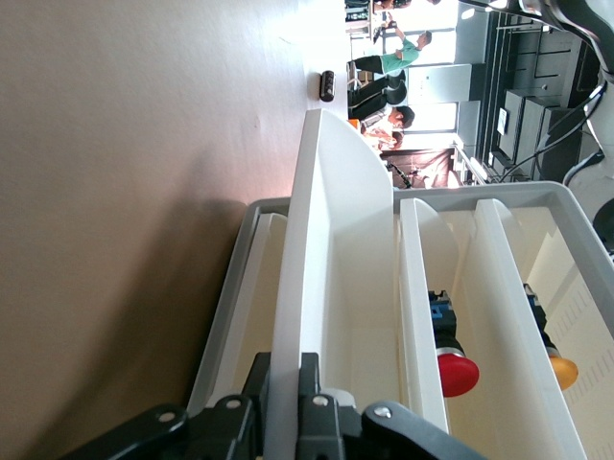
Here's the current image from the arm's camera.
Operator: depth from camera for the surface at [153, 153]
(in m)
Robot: 0.215
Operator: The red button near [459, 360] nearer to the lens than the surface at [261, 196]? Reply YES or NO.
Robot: YES
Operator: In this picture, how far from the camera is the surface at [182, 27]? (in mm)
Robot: 246
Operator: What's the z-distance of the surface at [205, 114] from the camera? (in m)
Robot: 0.279
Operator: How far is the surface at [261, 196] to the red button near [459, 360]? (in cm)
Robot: 25.7
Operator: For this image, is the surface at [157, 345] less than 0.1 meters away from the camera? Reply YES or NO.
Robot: NO
